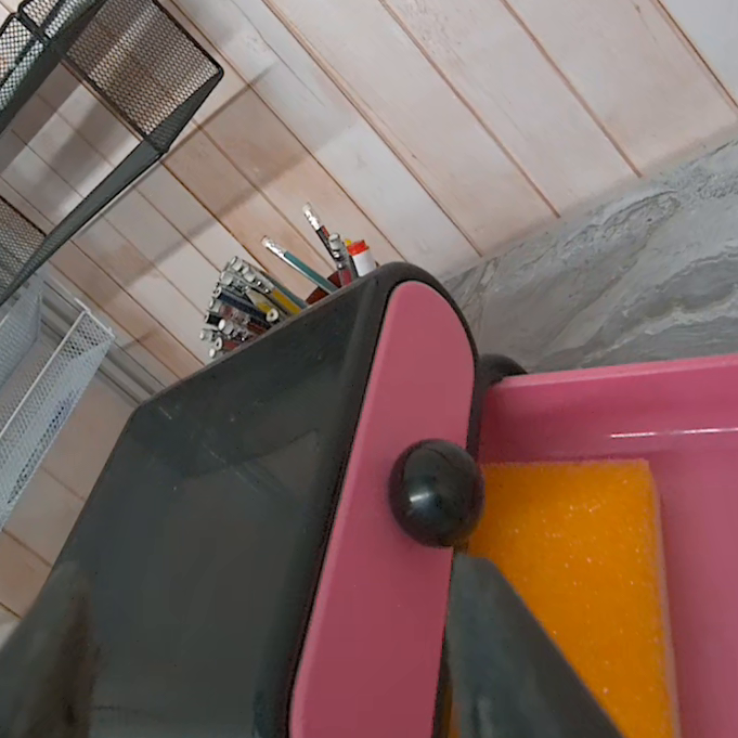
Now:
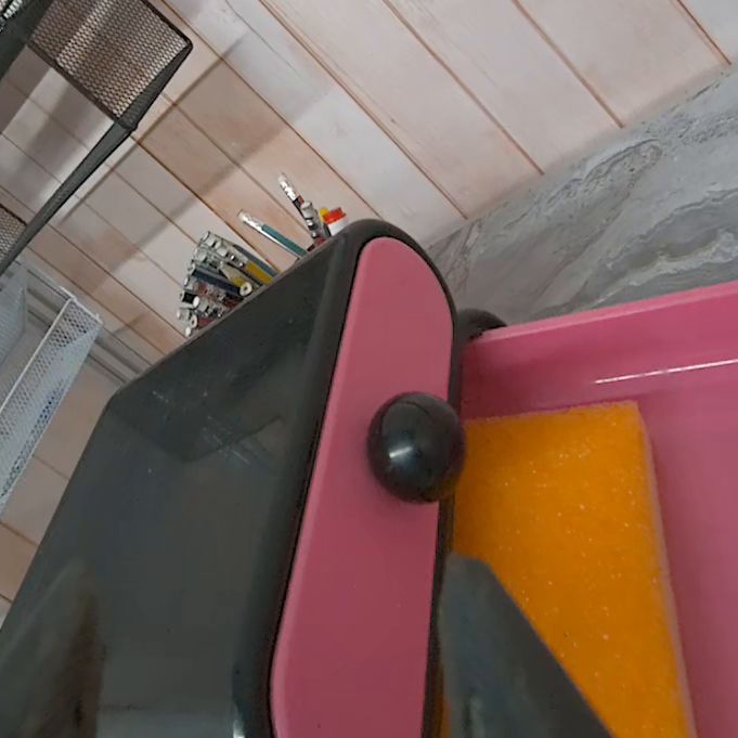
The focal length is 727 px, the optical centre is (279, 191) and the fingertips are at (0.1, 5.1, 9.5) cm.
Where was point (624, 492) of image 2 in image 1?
[631, 549]
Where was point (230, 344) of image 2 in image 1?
[253, 372]
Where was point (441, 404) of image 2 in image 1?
[461, 452]
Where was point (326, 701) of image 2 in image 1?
[341, 734]
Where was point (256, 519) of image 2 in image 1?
[280, 555]
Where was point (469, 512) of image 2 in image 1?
[478, 558]
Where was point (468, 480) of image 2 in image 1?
[482, 527]
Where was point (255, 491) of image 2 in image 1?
[282, 523]
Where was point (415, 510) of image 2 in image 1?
[432, 554]
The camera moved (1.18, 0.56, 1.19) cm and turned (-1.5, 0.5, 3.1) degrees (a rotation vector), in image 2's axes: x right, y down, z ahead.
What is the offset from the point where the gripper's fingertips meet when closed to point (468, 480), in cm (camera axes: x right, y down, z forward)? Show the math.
Same point in image 1: (482, 527)
Lens distortion: small
With the camera's turn undone = (482, 527) rotated by (1.5, -0.5, -3.1) degrees = (490, 492)
Parallax in x = 490 - 468 = 22 px
Pixels from centre = 490 - 279 = 211 px
Depth = (focal length * move right - pixels from centre * move ahead) / parallax = (727 * 1.18 - 211 * 1.19) / 22 = (857.86 - 251.09) / 22 = 606.77 / 22 = 27.6 cm
Right of the camera ~ 7.2 cm
Down from the camera ~ 10.3 cm
Offset = (right, down, depth) - fingertips = (7.2, 10.3, 27.6) - (0.1, 5.1, 9.5) = (7.1, 5.2, 18.1) cm
Between the fingers? no
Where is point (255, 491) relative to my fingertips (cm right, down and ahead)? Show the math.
Same point in image 1: (282, 523)
Lens distortion: small
With the camera's turn undone = (282, 523) rotated by (1.5, -0.5, -3.1) degrees = (293, 500)
Parallax in x = 293 - 255 = 38 px
Pixels from centre = 293 - 279 = 14 px
Depth = (focal length * move right - pixels from centre * move ahead) / parallax = (727 * 1.18 - 14 * 1.19) / 38 = (857.86 - 16.66) / 38 = 841.2 / 38 = 22.1 cm
Right of the camera ~ -0.7 cm
Down from the camera ~ 8.5 cm
Offset = (right, down, depth) - fingertips = (-0.7, 8.5, 22.1) - (0.1, 5.1, 9.5) = (-0.8, 3.4, 12.6) cm
Between the fingers? no
